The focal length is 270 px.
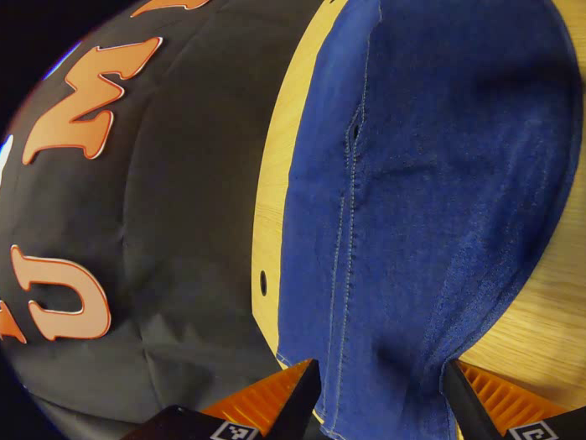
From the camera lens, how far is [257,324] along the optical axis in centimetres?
71.7

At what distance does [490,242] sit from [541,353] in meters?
0.063

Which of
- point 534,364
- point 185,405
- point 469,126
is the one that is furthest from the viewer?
point 185,405

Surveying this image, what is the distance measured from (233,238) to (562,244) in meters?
0.683

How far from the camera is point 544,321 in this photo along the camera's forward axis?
6.4 centimetres

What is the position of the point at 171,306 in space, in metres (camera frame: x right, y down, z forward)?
(-0.334, 0.230, 0.619)

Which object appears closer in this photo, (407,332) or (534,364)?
(534,364)

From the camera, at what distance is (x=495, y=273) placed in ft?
0.287

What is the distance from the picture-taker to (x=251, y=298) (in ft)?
2.351

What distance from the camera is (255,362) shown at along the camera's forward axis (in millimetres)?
690

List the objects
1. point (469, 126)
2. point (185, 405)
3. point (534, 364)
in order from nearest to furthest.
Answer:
point (534, 364)
point (469, 126)
point (185, 405)

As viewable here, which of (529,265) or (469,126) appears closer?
(529,265)

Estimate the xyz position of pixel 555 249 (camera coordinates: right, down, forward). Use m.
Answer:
(0.098, 0.010, 0.065)

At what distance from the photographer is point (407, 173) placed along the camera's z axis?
15.0 centimetres

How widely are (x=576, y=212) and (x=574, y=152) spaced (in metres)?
0.028

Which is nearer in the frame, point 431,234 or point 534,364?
point 534,364

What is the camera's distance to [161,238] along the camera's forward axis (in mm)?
599

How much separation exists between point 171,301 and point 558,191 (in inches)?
29.11

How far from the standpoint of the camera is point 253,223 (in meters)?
0.712

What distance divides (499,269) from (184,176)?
64.8cm

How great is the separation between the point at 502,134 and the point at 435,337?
0.123m

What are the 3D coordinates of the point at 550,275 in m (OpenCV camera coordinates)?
(0.098, 0.022, 0.066)

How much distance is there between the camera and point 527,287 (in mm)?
75
